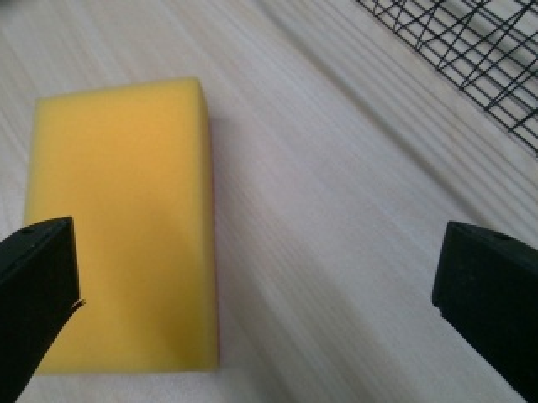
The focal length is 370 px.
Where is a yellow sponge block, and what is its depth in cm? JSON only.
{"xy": [120, 158], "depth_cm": 14.0}
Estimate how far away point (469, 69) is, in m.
0.16
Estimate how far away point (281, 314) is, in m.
0.14
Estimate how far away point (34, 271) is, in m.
0.07
